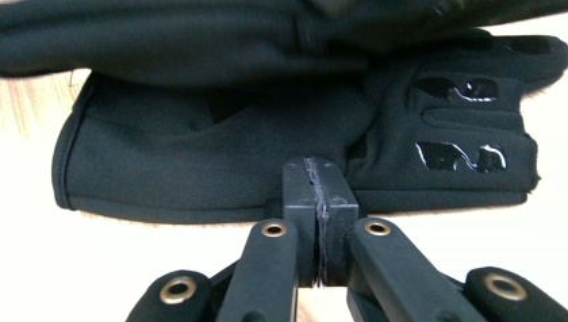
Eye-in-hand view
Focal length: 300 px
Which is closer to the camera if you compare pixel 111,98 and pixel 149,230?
Pixel 149,230.

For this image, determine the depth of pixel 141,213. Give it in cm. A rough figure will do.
11 cm.

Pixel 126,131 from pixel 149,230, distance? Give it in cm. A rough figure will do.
5 cm.

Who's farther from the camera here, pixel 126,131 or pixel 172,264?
Pixel 126,131.

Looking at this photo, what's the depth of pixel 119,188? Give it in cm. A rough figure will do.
11 cm.

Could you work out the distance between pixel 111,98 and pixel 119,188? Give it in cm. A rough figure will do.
5 cm.

